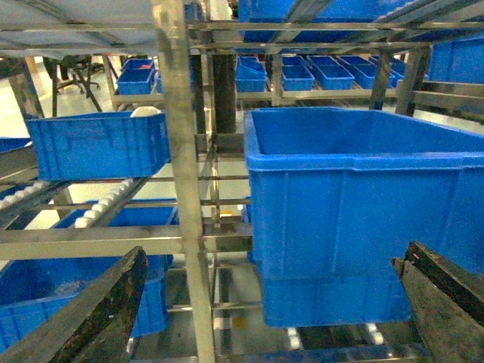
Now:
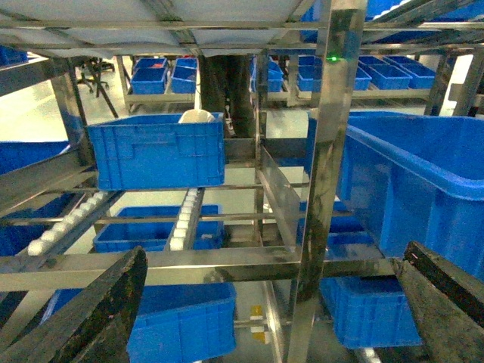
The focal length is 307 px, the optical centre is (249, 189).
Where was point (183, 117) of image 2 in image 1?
[133, 114]
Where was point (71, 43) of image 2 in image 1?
[7, 44]
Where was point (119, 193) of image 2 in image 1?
[64, 183]
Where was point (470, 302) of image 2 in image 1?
on the gripper
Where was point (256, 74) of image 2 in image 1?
[203, 73]
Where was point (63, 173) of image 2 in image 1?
[19, 166]
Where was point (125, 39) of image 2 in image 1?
[54, 40]
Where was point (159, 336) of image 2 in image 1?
hidden
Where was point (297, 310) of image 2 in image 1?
[192, 283]
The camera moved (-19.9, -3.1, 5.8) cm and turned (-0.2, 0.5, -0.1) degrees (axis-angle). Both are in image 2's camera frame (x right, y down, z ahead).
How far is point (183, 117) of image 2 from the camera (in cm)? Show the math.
Match in image 1: (133, 114)
Lens distortion: small
Corrected for the turn = (133, 114) rotated by (0.2, -0.5, 0.1) degrees = (130, 112)
Disparity in x = 130 - 183 = -53 px
Pixels from centre = 130 - 249 = -119 px
Depth = (focal length * move right - pixels from centre * move ahead) / disparity = (307 * (-19.9) - (-119) * 5.8) / (-53) = (-6109.3 - (-690.2)) / (-53) = -5419.1 / (-53) = 102.2 cm
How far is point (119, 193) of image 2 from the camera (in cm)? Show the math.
Match in image 1: (64, 183)
Lens distortion: small
Corrected for the turn = (64, 183) rotated by (0.2, -0.5, 0.1) degrees = (60, 182)
Disparity in x = 60 - 119 = -59 px
Pixels from centre = 60 - 249 = -189 px
Depth = (focal length * move right - pixels from centre * move ahead) / disparity = (307 * (-19.9) - (-189) * 5.8) / (-59) = (-6109.3 - (-1096.2)) / (-59) = -5013.1 / (-59) = 85.0 cm
